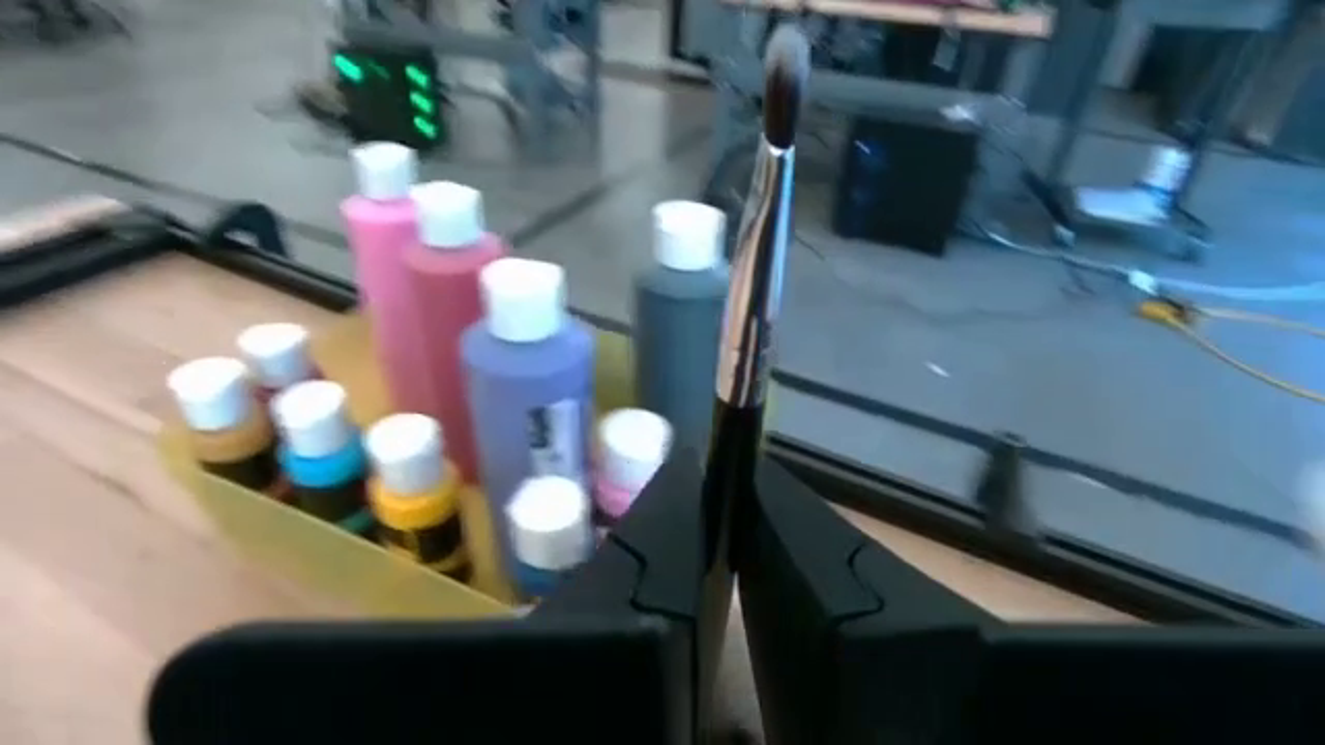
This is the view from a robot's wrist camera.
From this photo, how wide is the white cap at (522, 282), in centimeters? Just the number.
2.8
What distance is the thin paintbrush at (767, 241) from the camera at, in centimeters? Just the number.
8.4
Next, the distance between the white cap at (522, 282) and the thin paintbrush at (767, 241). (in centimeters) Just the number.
17.1
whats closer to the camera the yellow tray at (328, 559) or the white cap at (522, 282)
white cap
